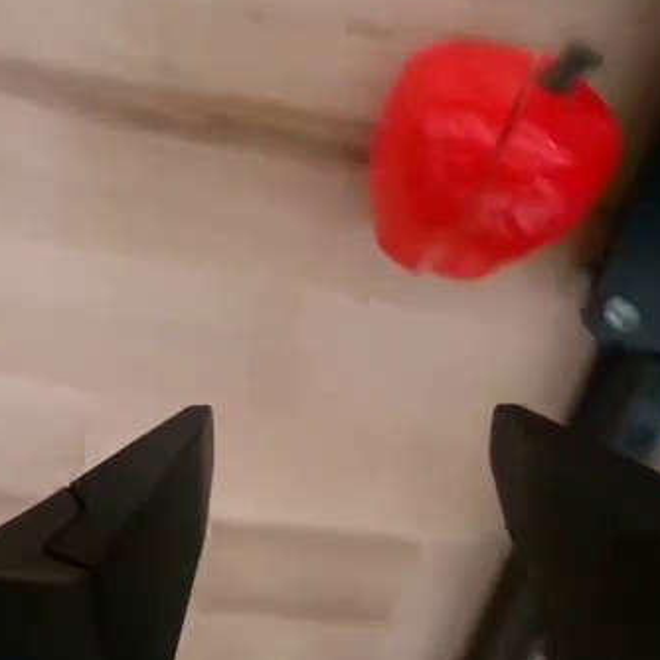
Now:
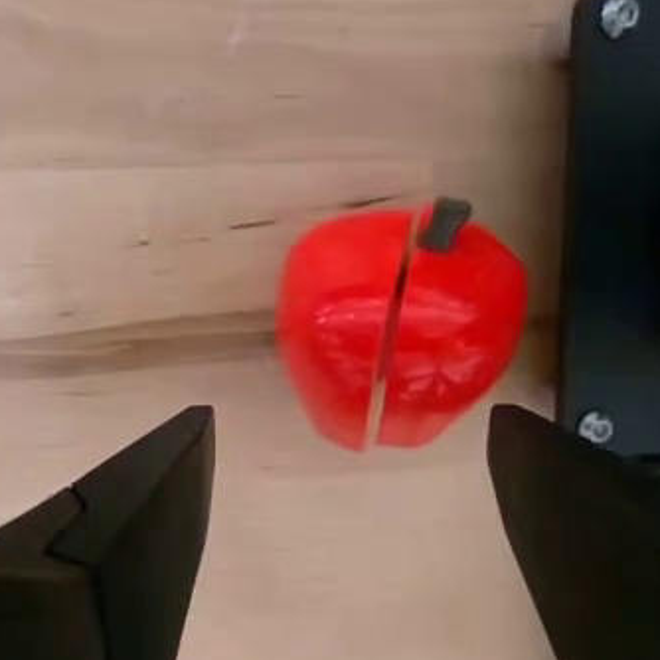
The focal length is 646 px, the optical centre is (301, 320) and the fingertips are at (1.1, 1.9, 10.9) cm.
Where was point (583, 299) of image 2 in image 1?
[655, 187]
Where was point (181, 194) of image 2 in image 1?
out of view
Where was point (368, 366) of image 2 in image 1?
[456, 186]
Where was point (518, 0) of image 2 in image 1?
out of view
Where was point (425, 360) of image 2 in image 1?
[510, 196]
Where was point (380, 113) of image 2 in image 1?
out of view
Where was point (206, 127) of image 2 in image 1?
out of view
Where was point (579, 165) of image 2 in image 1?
out of view
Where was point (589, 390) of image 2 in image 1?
[625, 280]
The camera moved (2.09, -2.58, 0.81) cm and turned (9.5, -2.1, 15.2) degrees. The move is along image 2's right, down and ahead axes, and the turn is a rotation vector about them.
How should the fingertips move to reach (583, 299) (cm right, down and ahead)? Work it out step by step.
Same point in image 1: (655, 187)
Lens distortion: small
With the camera's turn undone = (655, 187) rotated by (-9.5, 2.1, -15.2) degrees = (641, 204)
Parallax in y = 204 − 299 = -95 px
Pixels from centre = 204 − 320 = -116 px
Depth = (focal length × move down − pixels from centre × move ahead) ÷ parallax = (646 × (-2.58) − (-116) × 0.81) ÷ (-95) = (-1666.68 − (-93.96)) ÷ (-95) = -1572.72 ÷ (-95) = 16.6 cm
Right of the camera = (x − centre x) × depth ÷ focal length = (583 − 301) × 16.6 ÷ 646 = 7.2 cm
Down from the camera = (y − centre y) × depth ÷ focal length = (299 − 320) × 16.6 ÷ 646 = -0.5 cm
Offset = (right, down, depth) − fingertips = (7.2, -0.5, 16.6) − (1.1, 1.9, 10.9) = (6.1, -2.4, 5.7) cm
Is that point where the fingertips would close? no
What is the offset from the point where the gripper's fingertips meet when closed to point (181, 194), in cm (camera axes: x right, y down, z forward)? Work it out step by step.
Same point in image 1: out of view, so can't triangulate
Depth ≈ 17.1 cm
Right of the camera = (x − centre x) × depth ÷ focal length = (181 − 301) × 17.1 ÷ 646 = -3.2 cm
Down from the camera = (y − centre y) × depth ÷ focal length = (194 − 320) × 17.1 ÷ 646 = -3.3 cm
Offset = (right, down, depth) − fingertips = (-3.2, -3.3, 17.1) − (1.1, 1.9, 10.9) = (-4.3, -5.2, 6.2) cm
Is that point where the fingertips would close? no
